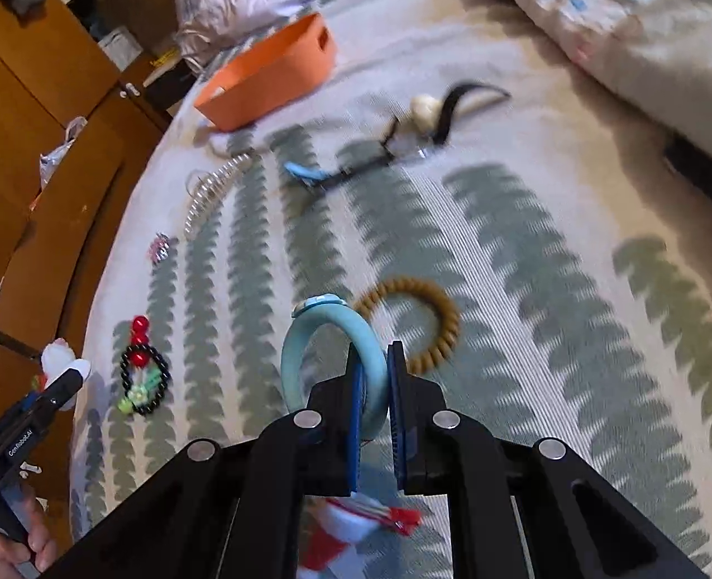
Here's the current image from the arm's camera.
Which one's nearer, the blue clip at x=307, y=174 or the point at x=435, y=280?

the point at x=435, y=280

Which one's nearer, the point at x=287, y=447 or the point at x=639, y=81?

the point at x=287, y=447

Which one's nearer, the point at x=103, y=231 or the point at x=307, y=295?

the point at x=307, y=295

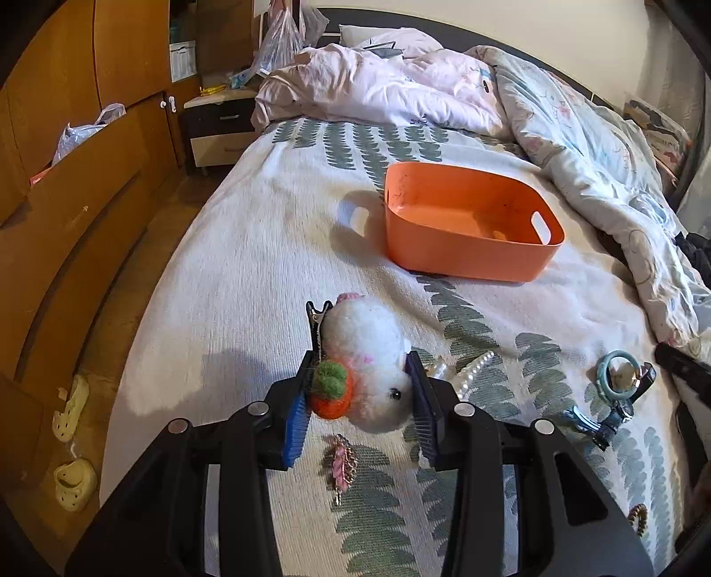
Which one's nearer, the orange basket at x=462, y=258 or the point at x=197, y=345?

the point at x=197, y=345

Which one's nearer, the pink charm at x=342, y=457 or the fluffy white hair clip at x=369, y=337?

the fluffy white hair clip

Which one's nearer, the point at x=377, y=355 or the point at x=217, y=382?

the point at x=377, y=355

